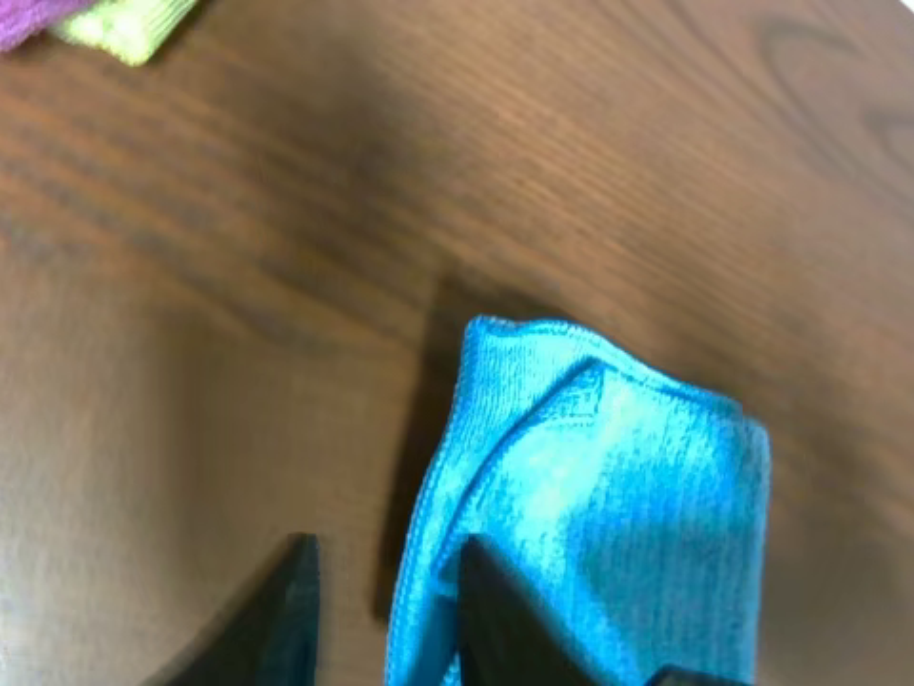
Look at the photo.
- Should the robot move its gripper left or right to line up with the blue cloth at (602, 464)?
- right
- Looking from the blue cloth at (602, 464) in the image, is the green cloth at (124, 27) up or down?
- up
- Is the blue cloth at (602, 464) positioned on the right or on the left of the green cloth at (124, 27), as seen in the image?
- right
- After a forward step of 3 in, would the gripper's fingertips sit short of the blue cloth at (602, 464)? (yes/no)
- yes
